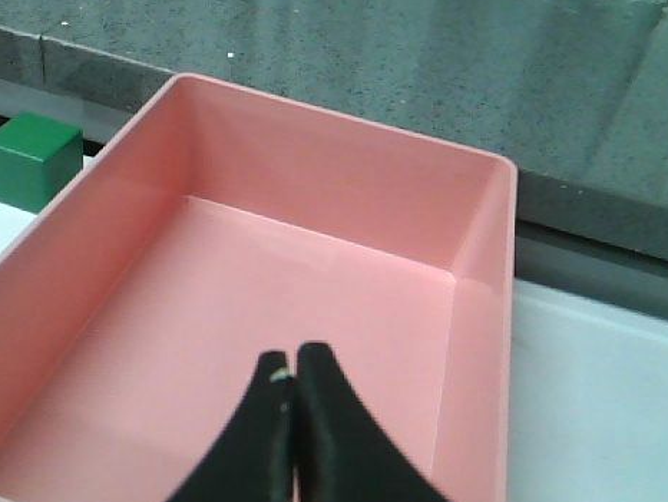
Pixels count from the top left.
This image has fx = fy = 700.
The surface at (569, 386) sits 47 cm from the camera.
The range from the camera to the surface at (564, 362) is 49 cm.
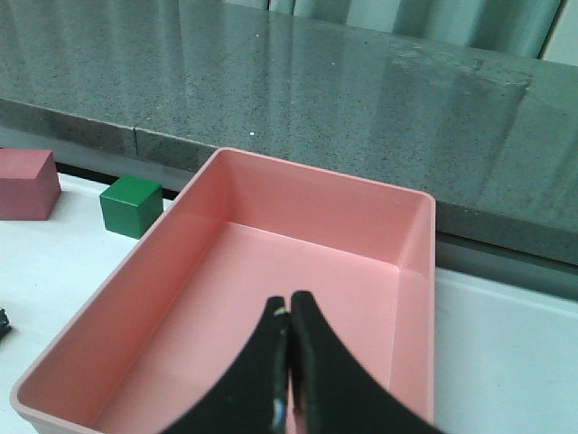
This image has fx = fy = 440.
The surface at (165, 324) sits 42 cm from the camera.
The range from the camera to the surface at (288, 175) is 48 cm.
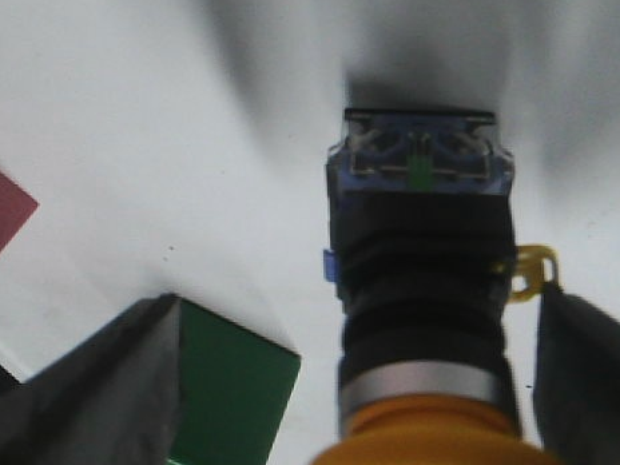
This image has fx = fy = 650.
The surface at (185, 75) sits 15 cm from the camera.
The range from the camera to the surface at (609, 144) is 12 cm.
